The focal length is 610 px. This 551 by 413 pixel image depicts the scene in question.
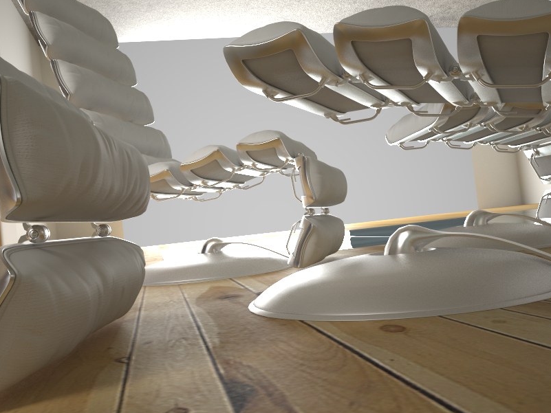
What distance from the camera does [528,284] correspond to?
83 cm

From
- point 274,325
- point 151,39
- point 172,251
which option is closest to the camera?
point 274,325

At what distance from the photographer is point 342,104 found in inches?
46.8

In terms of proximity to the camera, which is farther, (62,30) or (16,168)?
(62,30)

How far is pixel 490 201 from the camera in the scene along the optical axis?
8092 millimetres

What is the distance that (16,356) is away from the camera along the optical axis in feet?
1.79

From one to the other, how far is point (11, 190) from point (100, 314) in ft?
0.88

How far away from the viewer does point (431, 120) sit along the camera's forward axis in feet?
5.35

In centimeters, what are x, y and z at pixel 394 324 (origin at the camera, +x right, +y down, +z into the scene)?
(15, 15, 75)

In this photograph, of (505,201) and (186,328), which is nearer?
(186,328)

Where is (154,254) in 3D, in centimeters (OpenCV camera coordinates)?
(-83, 33, 416)

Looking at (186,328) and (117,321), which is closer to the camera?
(186,328)

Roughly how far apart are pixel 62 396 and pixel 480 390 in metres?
0.37

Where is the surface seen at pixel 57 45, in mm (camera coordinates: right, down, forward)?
(-632, -469, 1760)

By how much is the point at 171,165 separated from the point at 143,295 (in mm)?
411

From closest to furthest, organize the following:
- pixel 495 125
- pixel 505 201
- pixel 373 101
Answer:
pixel 373 101 < pixel 495 125 < pixel 505 201

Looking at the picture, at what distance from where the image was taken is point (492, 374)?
50cm

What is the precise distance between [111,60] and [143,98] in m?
0.17

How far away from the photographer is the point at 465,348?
1.95ft

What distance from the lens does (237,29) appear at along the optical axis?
723 cm

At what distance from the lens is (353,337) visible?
0.70m

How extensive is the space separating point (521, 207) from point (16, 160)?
6474 mm

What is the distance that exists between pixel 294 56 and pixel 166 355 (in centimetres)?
44
